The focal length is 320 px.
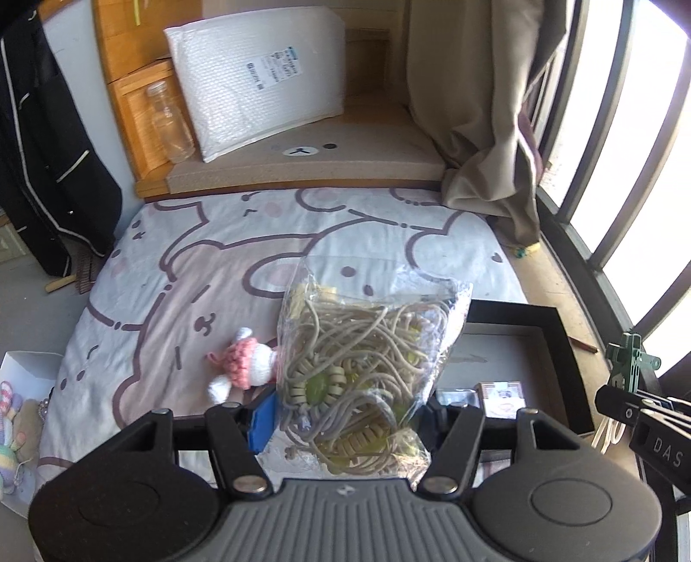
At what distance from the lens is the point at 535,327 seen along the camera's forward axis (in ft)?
1.277

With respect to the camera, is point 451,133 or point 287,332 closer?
point 287,332

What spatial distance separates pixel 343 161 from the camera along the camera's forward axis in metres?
0.547

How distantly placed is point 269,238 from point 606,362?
637 millimetres

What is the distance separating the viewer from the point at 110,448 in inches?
2.45

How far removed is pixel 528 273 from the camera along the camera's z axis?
0.565 meters

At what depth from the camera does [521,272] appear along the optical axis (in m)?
0.565

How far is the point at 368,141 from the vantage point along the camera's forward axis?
0.604 metres

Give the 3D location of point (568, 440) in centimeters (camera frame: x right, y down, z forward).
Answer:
(6.2, 3.4, 6.8)

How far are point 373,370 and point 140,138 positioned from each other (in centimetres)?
68.2

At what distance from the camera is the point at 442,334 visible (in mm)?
133

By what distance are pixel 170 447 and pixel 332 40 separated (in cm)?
87.0

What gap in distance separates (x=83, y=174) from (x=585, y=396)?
0.892 m

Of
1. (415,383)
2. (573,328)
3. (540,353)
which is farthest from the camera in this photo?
(573,328)

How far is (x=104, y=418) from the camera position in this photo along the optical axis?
0.310 metres

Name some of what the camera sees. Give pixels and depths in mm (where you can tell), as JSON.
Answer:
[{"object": "small card pack", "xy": [503, 398], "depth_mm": 333}, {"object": "black box", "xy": [557, 346], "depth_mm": 351}, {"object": "bubble-wrap parcel", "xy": [259, 78], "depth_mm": 522}, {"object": "clear bottle", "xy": [171, 123]}]

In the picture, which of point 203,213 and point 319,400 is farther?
point 203,213

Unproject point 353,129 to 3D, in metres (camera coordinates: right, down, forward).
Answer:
(0.020, -0.421, 0.644)
